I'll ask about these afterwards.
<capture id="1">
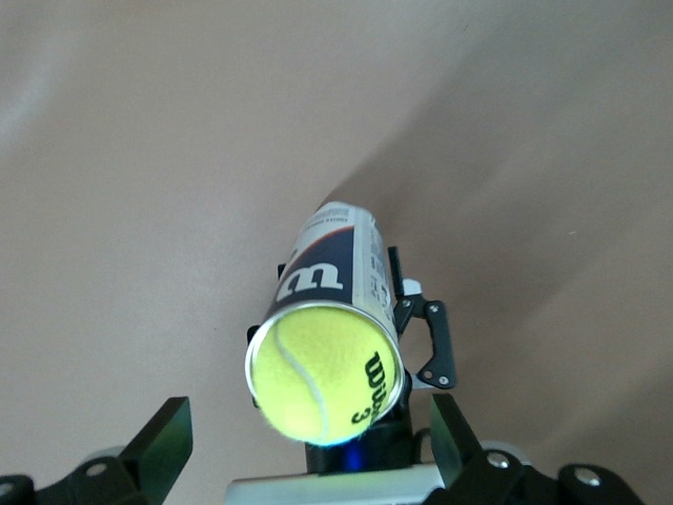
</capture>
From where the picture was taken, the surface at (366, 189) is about 36.6cm away.
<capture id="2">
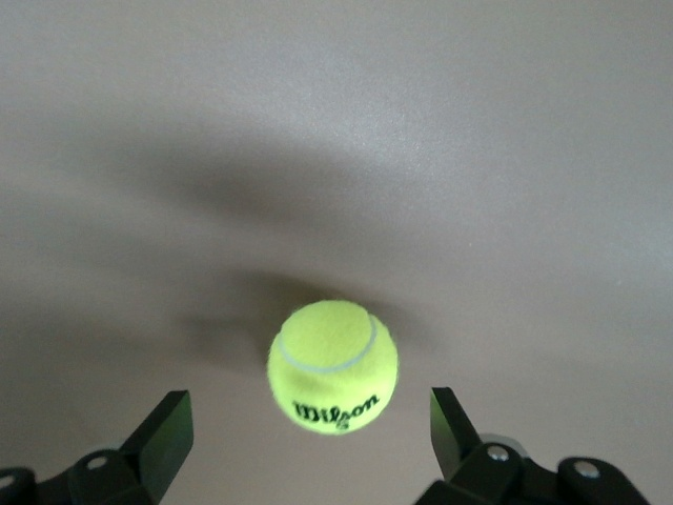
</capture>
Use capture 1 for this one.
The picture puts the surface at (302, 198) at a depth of 37.1cm.
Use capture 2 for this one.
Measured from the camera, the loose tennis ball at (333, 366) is 18.8cm away.
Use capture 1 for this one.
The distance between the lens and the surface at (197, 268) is 39.9cm.
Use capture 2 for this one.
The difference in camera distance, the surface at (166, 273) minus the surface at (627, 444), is -4.5cm.
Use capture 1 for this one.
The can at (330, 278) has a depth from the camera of 19.9cm.
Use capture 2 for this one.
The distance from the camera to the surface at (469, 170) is 22.3cm.
